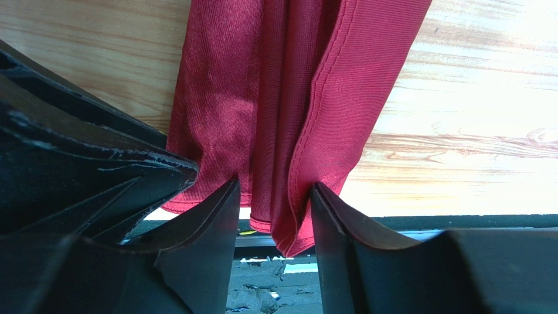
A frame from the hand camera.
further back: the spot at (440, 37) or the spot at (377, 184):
The spot at (377, 184)
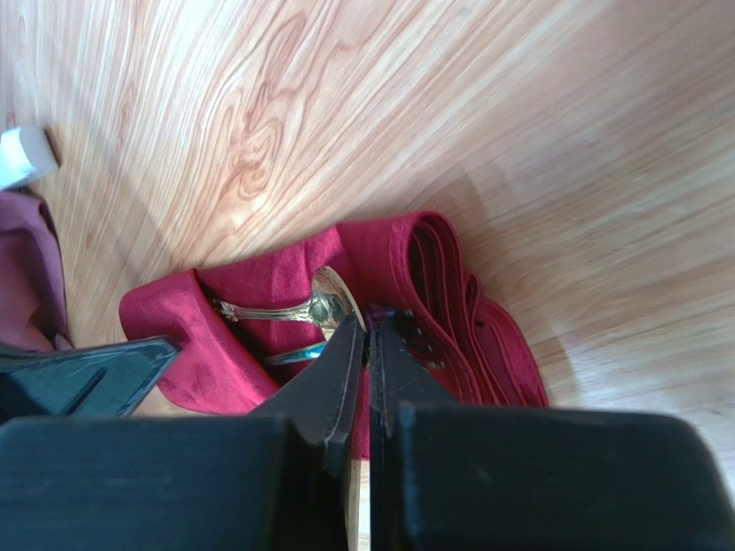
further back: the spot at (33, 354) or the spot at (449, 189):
The spot at (33, 354)
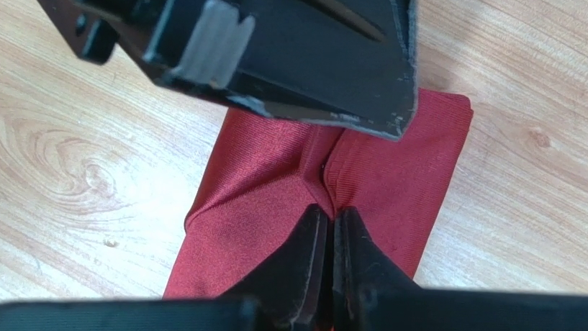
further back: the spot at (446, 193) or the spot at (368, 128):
The spot at (446, 193)
